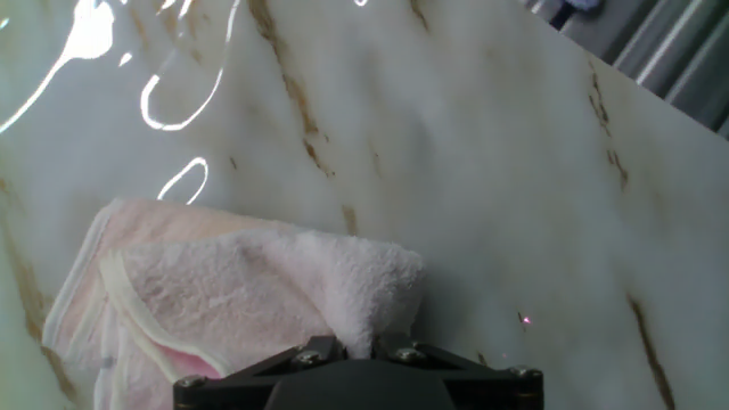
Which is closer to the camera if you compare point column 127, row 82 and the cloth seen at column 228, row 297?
The cloth seen at column 228, row 297
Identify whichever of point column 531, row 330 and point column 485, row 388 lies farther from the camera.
Point column 531, row 330
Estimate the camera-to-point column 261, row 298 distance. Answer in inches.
7.8 inches
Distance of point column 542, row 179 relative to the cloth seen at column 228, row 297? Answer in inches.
7.9 inches
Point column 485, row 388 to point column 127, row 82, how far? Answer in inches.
11.1 inches
